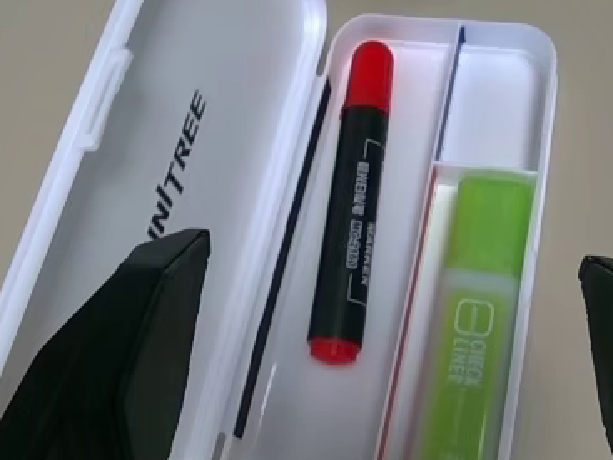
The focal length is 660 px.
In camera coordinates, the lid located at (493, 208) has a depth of 224 mm.
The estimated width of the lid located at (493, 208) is 25 mm.
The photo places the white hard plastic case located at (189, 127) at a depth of 202 mm.
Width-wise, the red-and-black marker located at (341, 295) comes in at 17 mm.
